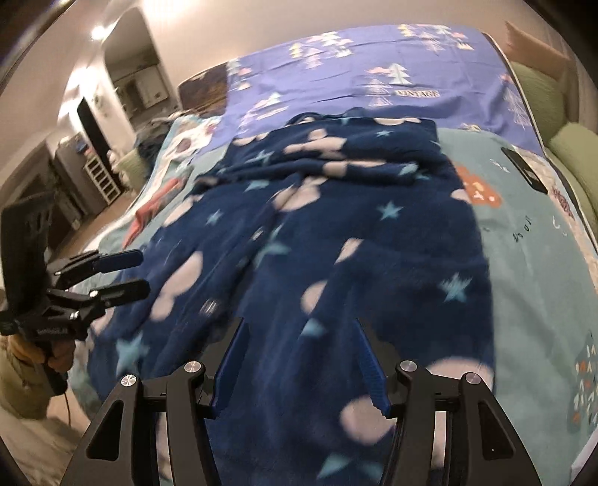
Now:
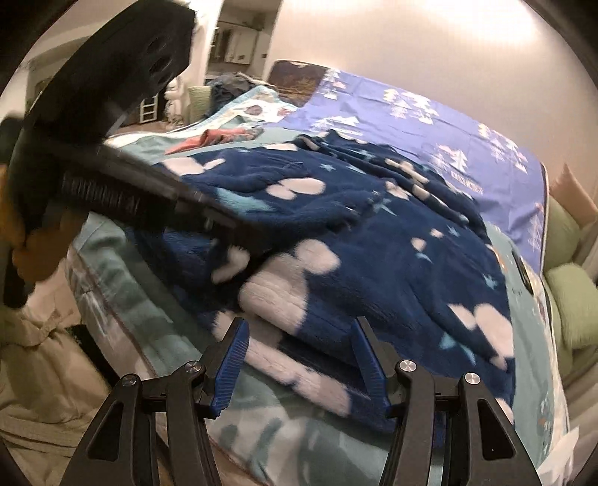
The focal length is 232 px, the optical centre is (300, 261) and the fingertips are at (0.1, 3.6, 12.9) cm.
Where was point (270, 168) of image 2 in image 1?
[153, 275]
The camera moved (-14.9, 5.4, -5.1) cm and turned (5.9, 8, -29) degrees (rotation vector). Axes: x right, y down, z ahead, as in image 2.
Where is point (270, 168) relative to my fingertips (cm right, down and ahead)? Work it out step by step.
Same point in image 1: (153, 275)
Lens distortion: too large to triangulate
Estimated depth ≈ 23.9 cm
Right of the camera ≈ -3.3 cm
Down from the camera ≈ -10.2 cm
Offset = (right, down, depth) − fingertips = (-3.3, -10.2, 23.9) − (0.1, 3.6, 12.9) = (-3.4, -13.8, 11.0) cm
Would closing now pinch that exact spot? no
